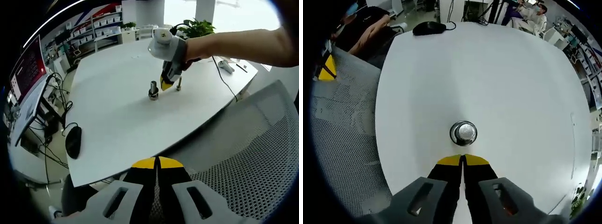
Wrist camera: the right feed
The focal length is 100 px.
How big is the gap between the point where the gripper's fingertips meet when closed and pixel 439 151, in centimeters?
4.7

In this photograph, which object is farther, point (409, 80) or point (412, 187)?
point (409, 80)

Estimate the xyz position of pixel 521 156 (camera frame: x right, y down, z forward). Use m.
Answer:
(0.124, 0.085, 0.149)

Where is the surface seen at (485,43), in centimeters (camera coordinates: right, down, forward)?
(7.6, -19.2, 22.0)

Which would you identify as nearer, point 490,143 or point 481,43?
point 490,143

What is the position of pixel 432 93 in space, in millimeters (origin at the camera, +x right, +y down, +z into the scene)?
(-47, -33, 174)

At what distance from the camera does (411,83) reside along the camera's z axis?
0.590 ft

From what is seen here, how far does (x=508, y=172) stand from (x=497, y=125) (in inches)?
3.65

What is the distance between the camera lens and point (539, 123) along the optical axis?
0.167m

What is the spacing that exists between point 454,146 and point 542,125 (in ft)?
0.673

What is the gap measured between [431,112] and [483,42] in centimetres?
23.4

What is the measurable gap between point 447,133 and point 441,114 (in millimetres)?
35

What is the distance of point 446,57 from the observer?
20.0 centimetres

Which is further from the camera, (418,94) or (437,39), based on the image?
(437,39)

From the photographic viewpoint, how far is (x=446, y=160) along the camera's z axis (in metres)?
0.094

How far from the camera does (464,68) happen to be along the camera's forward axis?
191mm

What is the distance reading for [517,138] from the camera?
158 millimetres

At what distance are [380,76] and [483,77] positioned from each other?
25.4 centimetres

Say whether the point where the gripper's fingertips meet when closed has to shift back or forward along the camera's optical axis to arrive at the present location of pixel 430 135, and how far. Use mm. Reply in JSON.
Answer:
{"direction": "forward", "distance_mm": 28}

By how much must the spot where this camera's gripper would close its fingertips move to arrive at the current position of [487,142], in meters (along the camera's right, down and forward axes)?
(0.038, -0.005, 0.028)

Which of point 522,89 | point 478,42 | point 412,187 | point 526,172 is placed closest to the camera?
point 412,187

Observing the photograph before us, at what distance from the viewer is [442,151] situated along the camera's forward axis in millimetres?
150

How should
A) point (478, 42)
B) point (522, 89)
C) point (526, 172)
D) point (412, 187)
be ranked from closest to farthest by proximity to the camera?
point (412, 187), point (526, 172), point (522, 89), point (478, 42)

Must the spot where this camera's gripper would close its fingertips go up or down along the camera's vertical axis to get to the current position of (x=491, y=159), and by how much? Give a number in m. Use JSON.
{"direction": "down", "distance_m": 0.024}

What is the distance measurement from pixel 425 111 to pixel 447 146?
0.069 metres

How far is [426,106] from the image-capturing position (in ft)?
0.551

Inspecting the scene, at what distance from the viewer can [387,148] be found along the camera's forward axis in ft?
0.476
